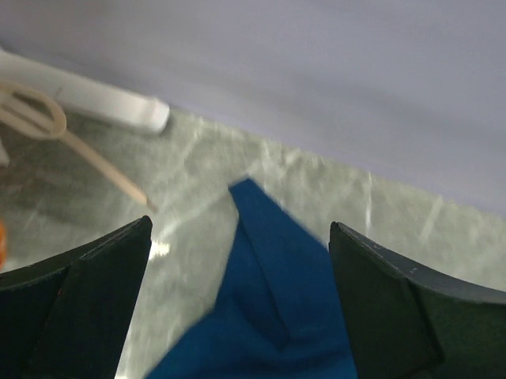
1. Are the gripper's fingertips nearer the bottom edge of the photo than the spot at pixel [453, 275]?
No.
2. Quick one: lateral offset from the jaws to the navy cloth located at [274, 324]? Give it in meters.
0.027 m right.
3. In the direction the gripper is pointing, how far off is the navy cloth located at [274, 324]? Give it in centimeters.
0.6 cm.
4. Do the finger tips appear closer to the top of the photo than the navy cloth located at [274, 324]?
Yes.
